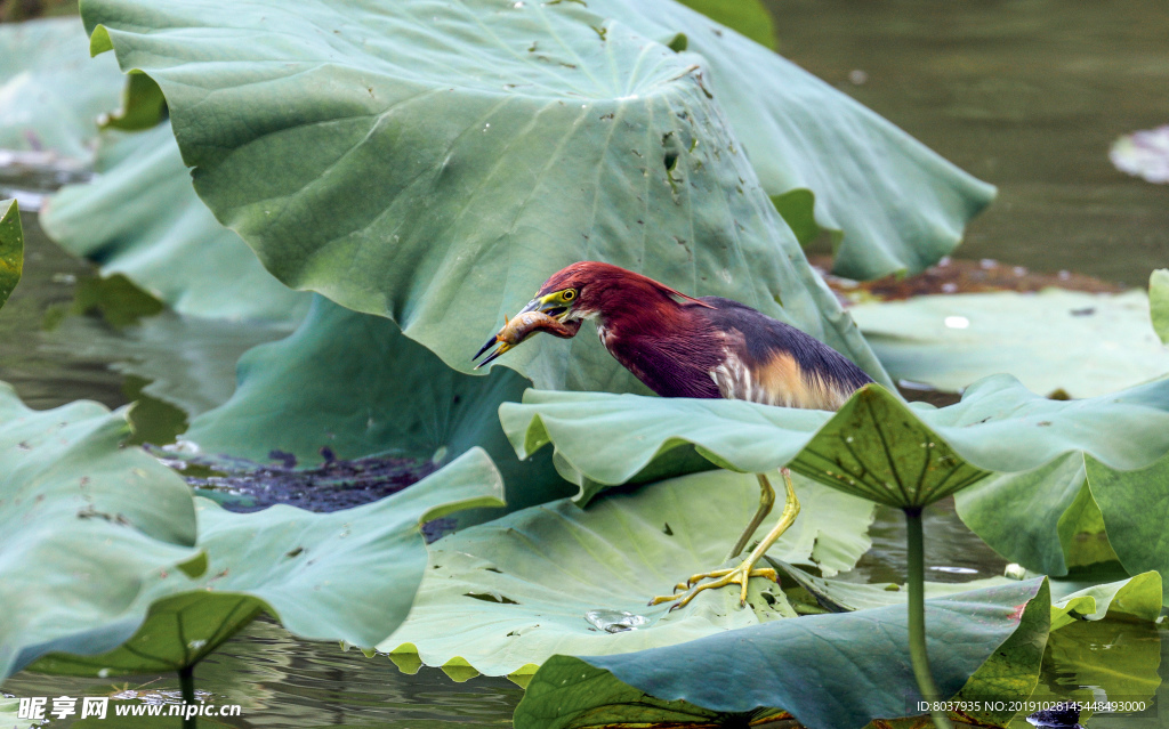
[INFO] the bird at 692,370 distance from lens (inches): 64.0
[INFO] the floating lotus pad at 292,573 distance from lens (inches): 50.3
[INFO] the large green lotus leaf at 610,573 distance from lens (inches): 68.4
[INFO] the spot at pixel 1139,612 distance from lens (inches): 66.1
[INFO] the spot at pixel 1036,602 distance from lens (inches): 59.1
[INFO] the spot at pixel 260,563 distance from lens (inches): 51.5
